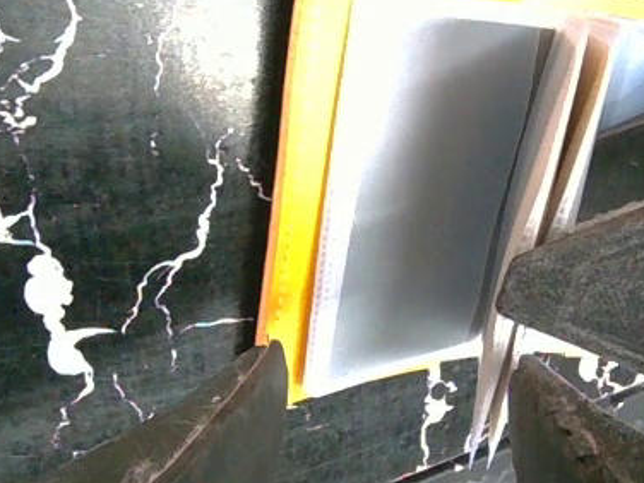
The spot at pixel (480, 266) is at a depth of 0.190 m.
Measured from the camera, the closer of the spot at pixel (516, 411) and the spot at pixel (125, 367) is the spot at pixel (516, 411).
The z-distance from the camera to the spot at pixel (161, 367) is 0.170 m.
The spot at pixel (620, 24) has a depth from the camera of 0.164 m.
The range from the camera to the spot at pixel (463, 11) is 0.154 m.
